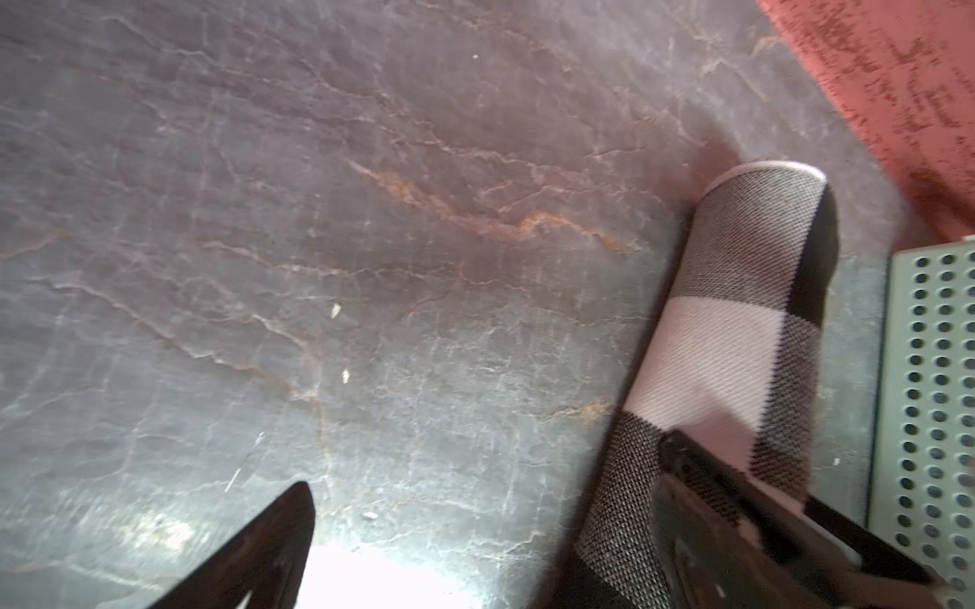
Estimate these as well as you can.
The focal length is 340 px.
**Left or right: which way must the jaws travel to line up with the scarf at (738, 317)?
a) right
b) left**
a)

